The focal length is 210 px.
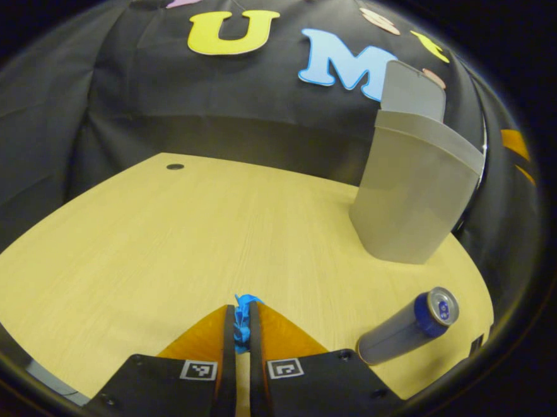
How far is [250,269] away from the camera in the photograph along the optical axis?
0.906 ft

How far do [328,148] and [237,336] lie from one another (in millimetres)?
719

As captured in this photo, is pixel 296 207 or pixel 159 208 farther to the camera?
pixel 296 207

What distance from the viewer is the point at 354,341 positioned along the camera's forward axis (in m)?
0.192

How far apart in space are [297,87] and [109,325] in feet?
2.657

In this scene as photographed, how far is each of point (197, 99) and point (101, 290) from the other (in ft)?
2.337

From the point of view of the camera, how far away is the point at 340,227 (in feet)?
1.475

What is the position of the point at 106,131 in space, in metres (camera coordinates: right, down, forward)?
(-0.737, -0.425, 0.598)

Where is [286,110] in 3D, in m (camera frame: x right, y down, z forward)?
(0.045, -0.383, 0.625)

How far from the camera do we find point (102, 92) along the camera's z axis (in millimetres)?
488

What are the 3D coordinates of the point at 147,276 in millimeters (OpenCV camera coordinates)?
(-169, 102, 210)

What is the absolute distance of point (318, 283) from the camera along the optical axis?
279 millimetres

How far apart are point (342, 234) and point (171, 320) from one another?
0.370 meters

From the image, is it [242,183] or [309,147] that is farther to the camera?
[309,147]

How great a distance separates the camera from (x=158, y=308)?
0.174 meters

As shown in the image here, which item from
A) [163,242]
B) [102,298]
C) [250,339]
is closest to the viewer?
[250,339]

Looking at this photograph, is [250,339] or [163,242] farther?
[163,242]

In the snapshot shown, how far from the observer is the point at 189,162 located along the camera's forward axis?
63.2cm

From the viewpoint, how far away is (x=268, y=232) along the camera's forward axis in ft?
1.211

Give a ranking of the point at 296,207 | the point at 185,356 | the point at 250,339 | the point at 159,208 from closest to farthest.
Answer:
the point at 185,356
the point at 250,339
the point at 159,208
the point at 296,207

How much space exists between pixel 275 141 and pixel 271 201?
32.3 centimetres

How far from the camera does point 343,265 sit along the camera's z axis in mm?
329

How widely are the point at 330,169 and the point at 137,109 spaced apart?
2.677ft
